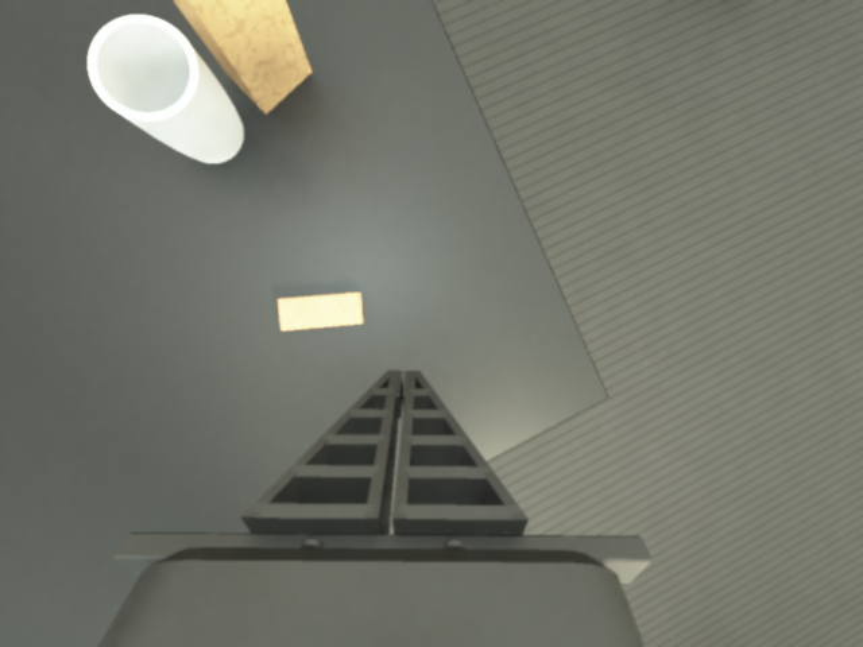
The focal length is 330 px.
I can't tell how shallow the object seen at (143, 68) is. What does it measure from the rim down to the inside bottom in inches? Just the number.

2

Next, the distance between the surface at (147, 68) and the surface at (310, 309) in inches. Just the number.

6

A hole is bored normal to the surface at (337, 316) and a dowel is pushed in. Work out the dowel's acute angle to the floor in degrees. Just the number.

90

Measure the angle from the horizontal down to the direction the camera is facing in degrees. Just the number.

84

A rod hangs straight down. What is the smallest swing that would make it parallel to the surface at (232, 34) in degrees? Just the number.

0

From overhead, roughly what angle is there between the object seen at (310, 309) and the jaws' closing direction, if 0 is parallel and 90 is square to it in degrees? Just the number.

6

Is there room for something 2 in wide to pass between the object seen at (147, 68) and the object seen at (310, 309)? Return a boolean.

True

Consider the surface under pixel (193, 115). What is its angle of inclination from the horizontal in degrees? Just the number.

89

